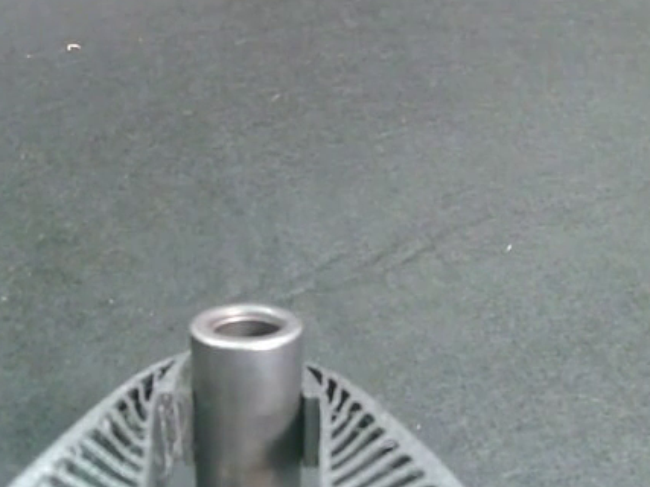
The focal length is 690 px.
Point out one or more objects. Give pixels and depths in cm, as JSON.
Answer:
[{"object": "upright dark sleeve", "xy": [245, 422], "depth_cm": 11.5}]

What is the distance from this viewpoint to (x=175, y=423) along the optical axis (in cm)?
11.5

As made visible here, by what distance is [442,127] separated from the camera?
27.3 centimetres

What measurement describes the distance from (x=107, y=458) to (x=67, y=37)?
0.758 ft

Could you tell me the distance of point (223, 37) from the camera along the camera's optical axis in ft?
0.96

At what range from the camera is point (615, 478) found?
19.6 cm

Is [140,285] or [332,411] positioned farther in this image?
[140,285]

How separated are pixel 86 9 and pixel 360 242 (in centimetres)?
16.2

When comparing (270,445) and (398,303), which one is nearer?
(270,445)

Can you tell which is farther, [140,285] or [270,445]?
[140,285]

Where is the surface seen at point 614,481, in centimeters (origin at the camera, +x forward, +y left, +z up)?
(19.5, -7.8, -6.5)

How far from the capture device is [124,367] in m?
0.20

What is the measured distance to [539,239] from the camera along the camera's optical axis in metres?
0.24

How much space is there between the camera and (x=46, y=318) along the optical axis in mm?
205

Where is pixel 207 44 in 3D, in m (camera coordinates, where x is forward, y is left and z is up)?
(0.288, 0.049, 0.083)

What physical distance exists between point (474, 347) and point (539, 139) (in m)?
0.10

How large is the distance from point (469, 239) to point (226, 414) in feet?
0.48

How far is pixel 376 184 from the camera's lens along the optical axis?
25.2cm
